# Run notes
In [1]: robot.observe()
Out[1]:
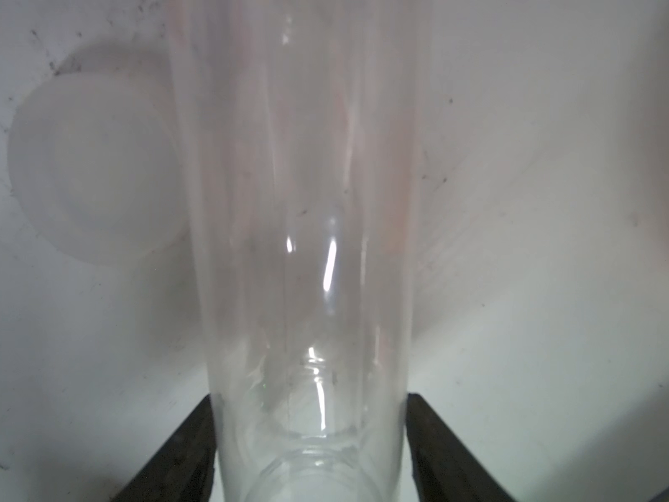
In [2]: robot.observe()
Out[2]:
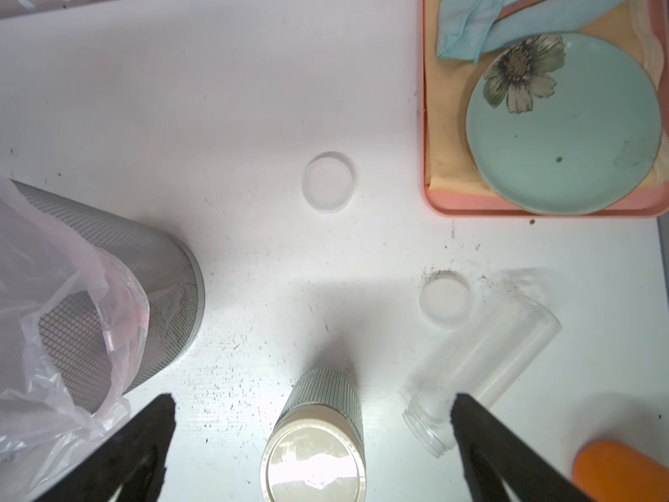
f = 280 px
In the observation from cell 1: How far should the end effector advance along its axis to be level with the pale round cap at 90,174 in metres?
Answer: 0.038 metres
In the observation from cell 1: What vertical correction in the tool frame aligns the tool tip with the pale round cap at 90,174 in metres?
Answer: 0.065 metres up
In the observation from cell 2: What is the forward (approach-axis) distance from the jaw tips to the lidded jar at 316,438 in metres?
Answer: 0.066 metres
